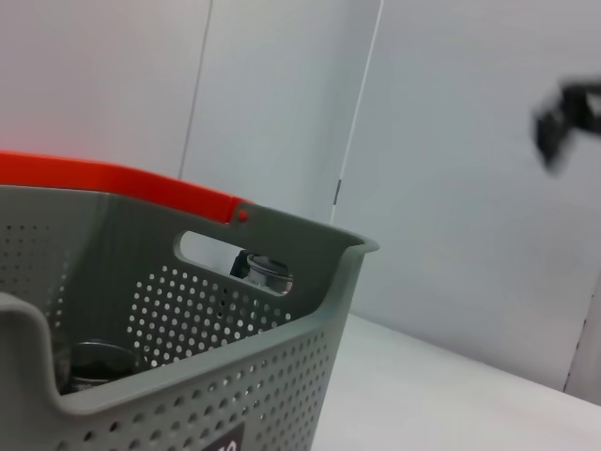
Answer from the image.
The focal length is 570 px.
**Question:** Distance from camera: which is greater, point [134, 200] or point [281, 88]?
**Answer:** point [281, 88]

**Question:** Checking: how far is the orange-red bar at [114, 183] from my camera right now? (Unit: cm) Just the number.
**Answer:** 47.8

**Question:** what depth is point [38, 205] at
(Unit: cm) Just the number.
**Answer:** 42.9

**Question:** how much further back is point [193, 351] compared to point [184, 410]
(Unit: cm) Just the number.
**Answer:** 24.6

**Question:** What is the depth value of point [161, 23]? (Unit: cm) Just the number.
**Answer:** 50.8

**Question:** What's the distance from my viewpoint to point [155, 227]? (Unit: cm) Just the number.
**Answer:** 47.9

